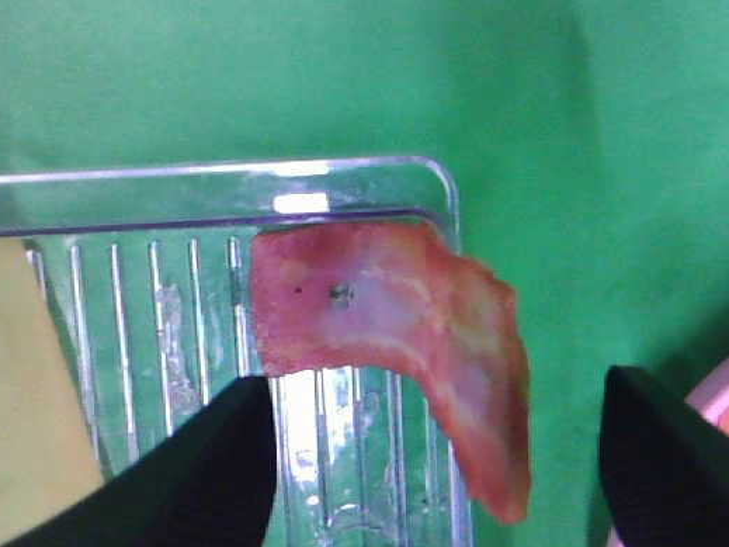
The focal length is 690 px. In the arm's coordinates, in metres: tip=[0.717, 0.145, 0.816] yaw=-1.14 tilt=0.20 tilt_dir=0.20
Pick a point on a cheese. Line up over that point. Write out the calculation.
Cheese: at (41, 461)
Where the gripper would land: (421, 344)
Offset right in the picture ≈ -0.102 m
Offset up in the picture ≈ -0.043 m
Picture right, in the arm's axes = (cos(yaw), sin(yaw)) = (cos(-1.14), sin(-1.14)) = (0.418, -0.909)
Picture up, in the arm's axes = (-sin(yaw), cos(yaw)) = (0.909, 0.418)
Move = offset right * picture right + offset up * picture up = -0.102 * (0.418, -0.909) + (-0.043) * (0.909, 0.418) = (-0.082, 0.075) m
Goal = tip + move = (0.717, 0.145) + (-0.082, 0.075) = (0.635, 0.220) m
Distance to move = sqrt((-0.082)^2 + 0.075^2) = 0.111 m
Lined up before moving (within 0.02 m)? 0.111 >= 0.02, so no
